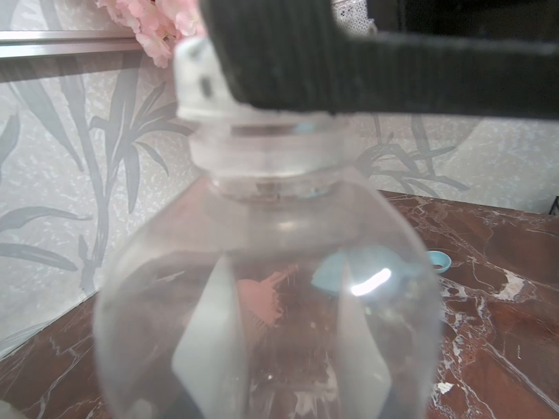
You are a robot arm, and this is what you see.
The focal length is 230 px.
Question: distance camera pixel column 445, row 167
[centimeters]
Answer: 56.0

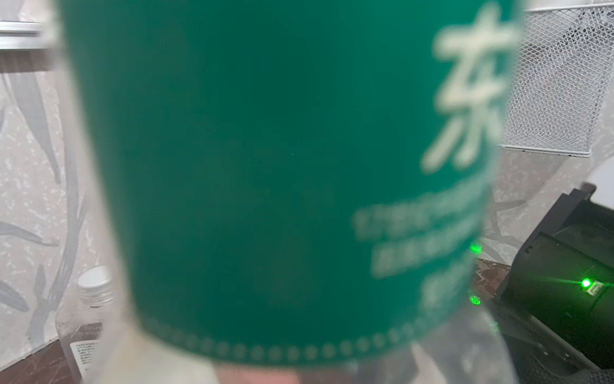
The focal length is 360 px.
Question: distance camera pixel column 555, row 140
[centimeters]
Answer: 56.0

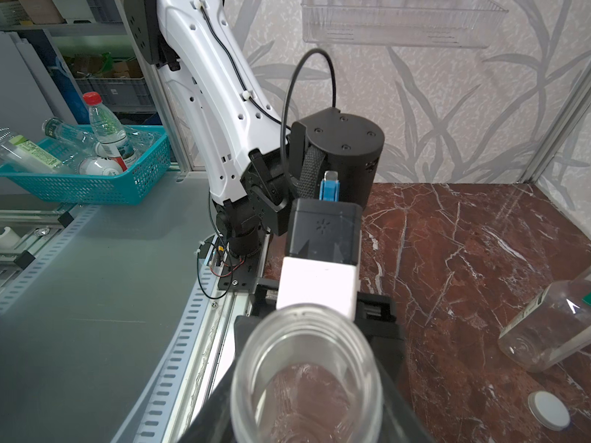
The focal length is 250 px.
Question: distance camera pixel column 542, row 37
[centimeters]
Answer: 51.9

